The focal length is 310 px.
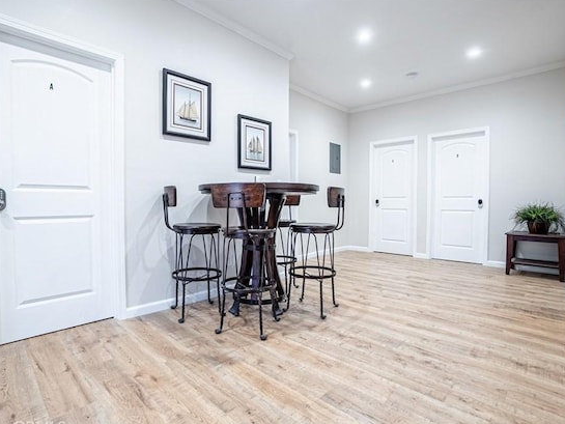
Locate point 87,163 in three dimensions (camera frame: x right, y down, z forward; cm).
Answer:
(-144, -36, 229)

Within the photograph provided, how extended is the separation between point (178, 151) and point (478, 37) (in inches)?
137

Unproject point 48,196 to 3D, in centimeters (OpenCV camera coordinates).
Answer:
(-161, -11, 212)

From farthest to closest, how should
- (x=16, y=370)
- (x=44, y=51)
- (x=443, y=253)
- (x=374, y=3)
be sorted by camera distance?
(x=443, y=253)
(x=374, y=3)
(x=44, y=51)
(x=16, y=370)

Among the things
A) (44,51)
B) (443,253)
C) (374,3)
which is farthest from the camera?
(443,253)

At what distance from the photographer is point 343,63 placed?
13.7 ft

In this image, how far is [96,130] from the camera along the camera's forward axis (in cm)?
233

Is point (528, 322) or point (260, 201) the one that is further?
point (528, 322)

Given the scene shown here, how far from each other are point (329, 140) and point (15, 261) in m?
4.81

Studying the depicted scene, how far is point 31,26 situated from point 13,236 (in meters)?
1.35

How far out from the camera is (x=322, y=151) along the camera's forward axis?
218 inches

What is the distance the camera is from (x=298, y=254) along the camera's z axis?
203 inches

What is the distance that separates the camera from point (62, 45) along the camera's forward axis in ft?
6.92

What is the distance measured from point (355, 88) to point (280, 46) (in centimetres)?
184

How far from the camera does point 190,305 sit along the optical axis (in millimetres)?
2788

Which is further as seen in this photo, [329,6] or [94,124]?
[329,6]

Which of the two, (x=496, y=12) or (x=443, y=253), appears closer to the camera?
(x=496, y=12)

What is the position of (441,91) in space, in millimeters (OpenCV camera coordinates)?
(2557, -1941, 5137)

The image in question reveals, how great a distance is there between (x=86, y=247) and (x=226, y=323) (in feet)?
3.90

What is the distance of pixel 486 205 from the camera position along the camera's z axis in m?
4.75

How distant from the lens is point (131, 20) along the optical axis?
2444 mm

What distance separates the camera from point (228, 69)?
3165 mm

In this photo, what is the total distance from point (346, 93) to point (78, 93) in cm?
415
